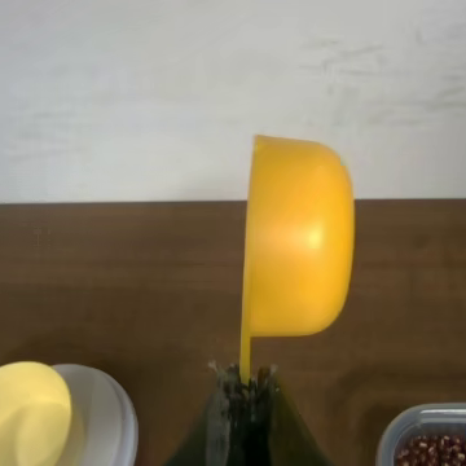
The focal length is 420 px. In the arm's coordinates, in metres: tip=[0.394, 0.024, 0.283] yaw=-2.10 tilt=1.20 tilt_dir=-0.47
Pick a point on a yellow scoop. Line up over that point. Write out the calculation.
Yellow scoop: at (299, 211)
Where the gripper would land: below the picture
Gap right in the picture ≈ 0.013 m
Gap up in the picture ≈ 0.029 m
Picture right, in the arm's axes = (cos(yaw), sin(yaw)) = (cos(-2.10), sin(-2.10)) = (-0.505, -0.863)
Picture up, in the arm's axes = (-sin(yaw), cos(yaw)) = (0.863, -0.505)
Move = gap right × picture right + gap up × picture up = 0.013 × (-0.505, -0.863) + 0.029 × (0.863, -0.505) = (0.018, -0.026) m
Target = tip + move = (0.394, 0.024) + (0.018, -0.026) = (0.412, -0.002) m
Length of the move = √(0.018² + (-0.026)²) = 0.032 m
Lined up to begin with (within 0.02 m)? 0.032 ≥ 0.02, so no
